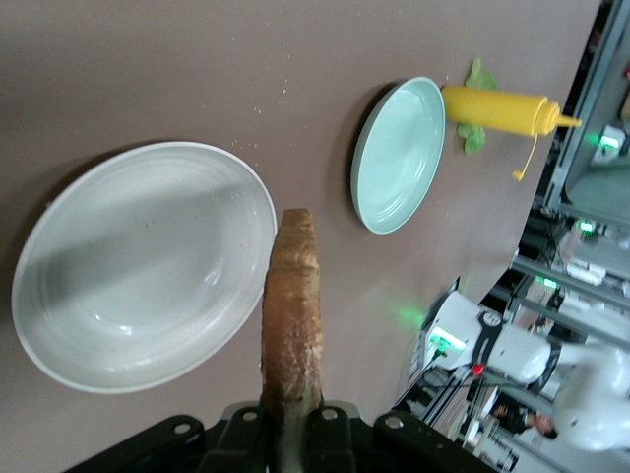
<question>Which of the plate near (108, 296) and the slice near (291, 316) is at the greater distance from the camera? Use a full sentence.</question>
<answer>Between the plate near (108, 296) and the slice near (291, 316), the greater distance from the camera belongs to the plate.</answer>
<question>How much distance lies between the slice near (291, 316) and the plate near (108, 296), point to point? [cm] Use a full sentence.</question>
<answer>The real-world distance between the slice near (291, 316) and the plate near (108, 296) is approximately 20.4 cm.</answer>
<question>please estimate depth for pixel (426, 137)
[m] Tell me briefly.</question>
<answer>Pixel (426, 137) sits 0.534 m from the camera.</answer>
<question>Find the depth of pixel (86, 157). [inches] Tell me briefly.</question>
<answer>Pixel (86, 157) has a depth from the camera of 9.3 in.</answer>
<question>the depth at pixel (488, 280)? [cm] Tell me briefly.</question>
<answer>The camera sees pixel (488, 280) at a depth of 127.2 cm.</answer>
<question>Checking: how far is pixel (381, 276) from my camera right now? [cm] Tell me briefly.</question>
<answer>Looking through the camera, pixel (381, 276) is about 62.9 cm away.</answer>
